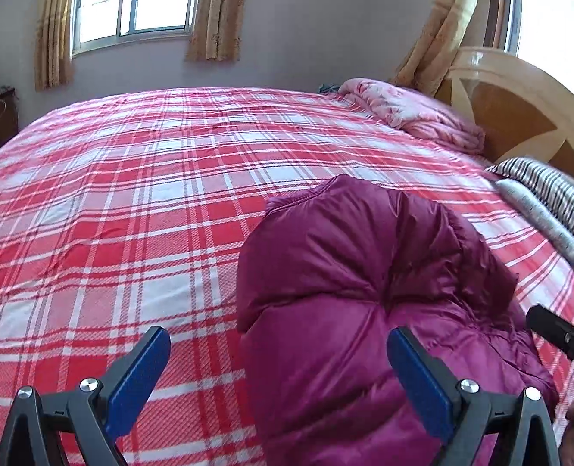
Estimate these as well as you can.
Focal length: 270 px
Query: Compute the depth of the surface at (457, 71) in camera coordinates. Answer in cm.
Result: That's 93.1 centimeters.
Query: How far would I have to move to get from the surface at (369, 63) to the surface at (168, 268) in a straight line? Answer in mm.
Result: Somewhere around 2336 millimeters.
